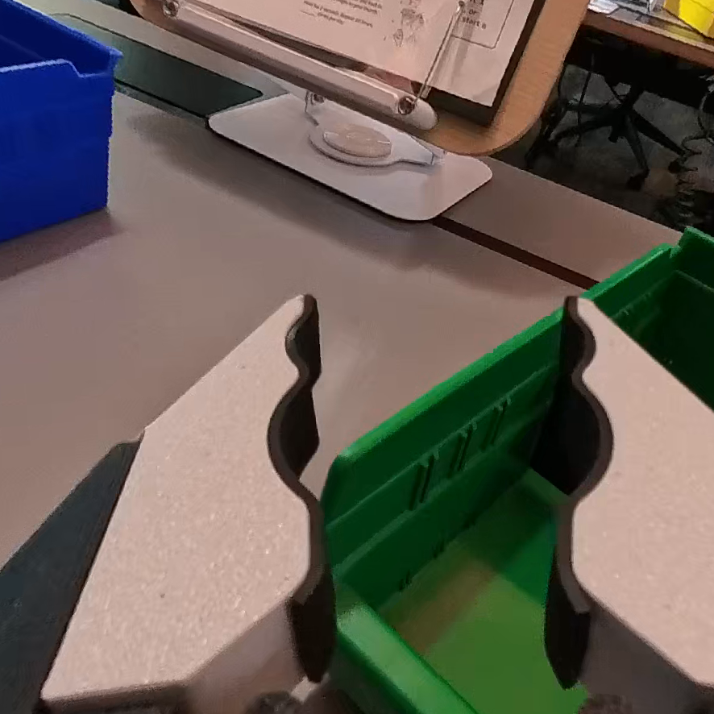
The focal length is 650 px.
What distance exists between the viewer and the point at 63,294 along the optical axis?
39.1cm

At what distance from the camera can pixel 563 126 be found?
2882 millimetres

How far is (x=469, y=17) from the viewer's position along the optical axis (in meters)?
0.41

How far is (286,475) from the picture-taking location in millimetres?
89

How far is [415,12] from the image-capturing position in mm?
424

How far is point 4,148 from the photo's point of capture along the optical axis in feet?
1.25

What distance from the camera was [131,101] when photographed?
604mm

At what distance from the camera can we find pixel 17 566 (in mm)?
79
